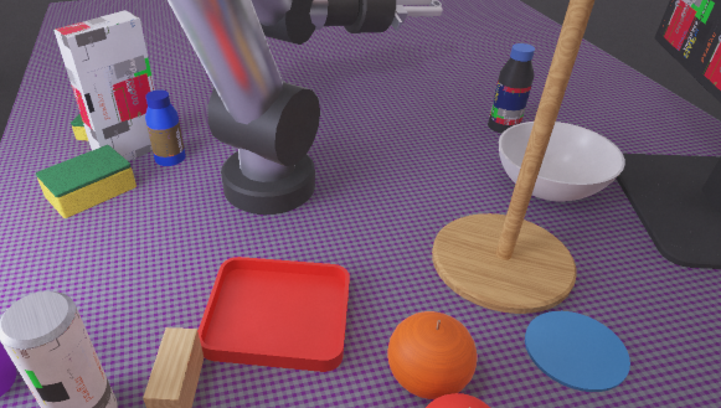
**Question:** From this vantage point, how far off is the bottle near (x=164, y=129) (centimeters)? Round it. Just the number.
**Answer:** 71

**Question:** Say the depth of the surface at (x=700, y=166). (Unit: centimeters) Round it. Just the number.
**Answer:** 78

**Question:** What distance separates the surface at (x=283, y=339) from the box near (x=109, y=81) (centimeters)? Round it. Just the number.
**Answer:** 41

